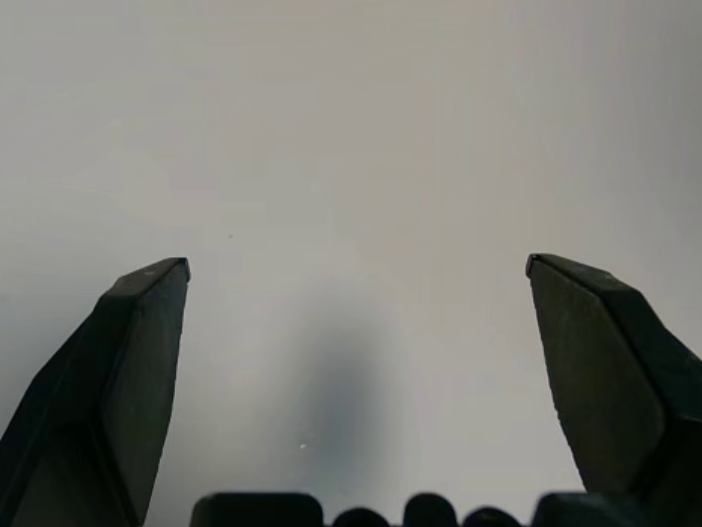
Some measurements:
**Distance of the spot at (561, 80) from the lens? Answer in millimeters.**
276 mm

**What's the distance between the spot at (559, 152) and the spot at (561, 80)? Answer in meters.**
0.04 m

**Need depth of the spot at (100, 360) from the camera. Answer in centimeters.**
8 cm

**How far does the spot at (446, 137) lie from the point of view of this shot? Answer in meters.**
0.24 m

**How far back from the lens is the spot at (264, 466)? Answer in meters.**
0.17 m

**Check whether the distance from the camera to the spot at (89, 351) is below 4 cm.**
nope

